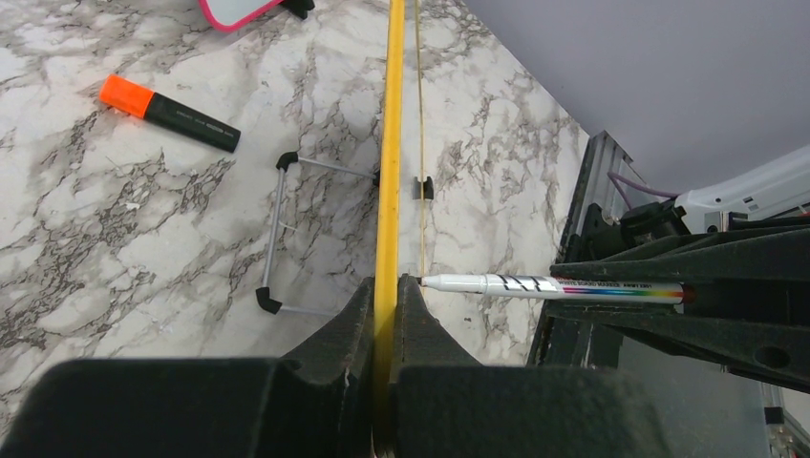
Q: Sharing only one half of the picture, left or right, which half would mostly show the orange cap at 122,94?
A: left
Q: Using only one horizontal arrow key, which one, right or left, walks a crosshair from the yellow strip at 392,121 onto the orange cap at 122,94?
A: left
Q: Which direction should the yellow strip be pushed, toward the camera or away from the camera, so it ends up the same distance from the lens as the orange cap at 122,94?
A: away from the camera
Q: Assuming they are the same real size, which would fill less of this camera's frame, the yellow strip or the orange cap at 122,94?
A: the orange cap
